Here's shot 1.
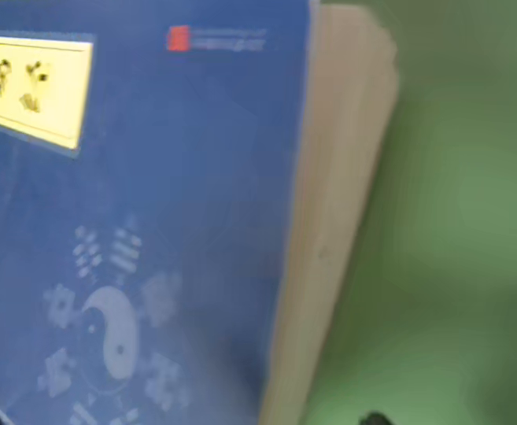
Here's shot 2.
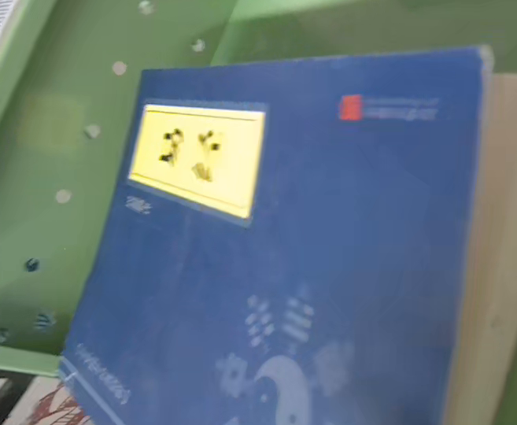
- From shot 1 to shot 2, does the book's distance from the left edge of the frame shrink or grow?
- Grow.
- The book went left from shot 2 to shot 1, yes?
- Yes.
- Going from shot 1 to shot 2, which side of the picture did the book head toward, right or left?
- Right.
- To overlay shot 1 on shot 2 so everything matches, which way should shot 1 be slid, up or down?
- Down.
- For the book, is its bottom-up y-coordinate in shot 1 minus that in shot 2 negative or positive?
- Positive.
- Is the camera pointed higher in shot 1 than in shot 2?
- No.
